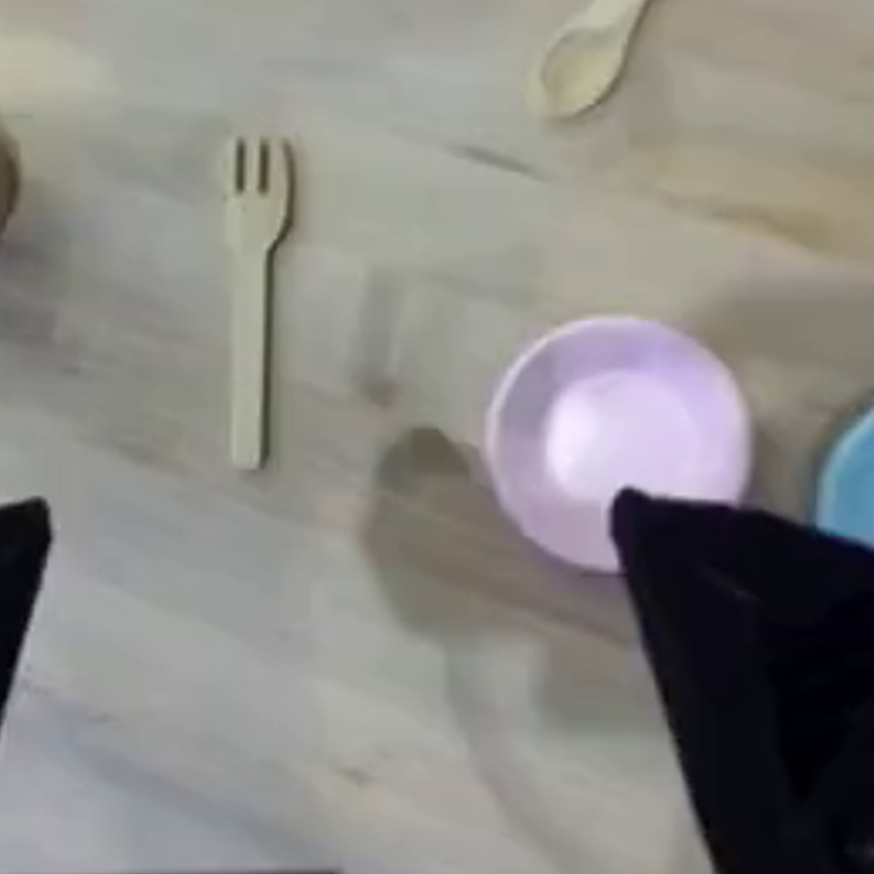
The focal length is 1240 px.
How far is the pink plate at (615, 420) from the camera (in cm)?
37.7
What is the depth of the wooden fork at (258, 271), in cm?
42.3
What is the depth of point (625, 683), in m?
0.39
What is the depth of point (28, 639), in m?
0.45
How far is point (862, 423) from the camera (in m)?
0.36
